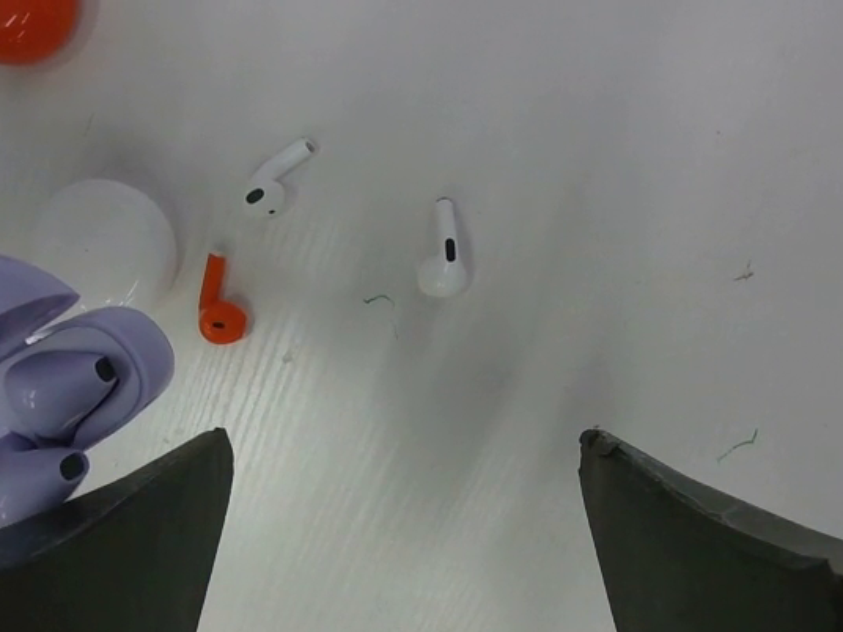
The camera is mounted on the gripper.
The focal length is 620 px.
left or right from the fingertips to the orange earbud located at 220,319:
left
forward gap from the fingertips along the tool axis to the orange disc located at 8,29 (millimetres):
134
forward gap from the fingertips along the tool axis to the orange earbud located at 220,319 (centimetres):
7
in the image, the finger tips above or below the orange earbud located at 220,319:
below
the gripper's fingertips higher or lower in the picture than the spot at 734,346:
lower
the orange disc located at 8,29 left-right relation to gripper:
left
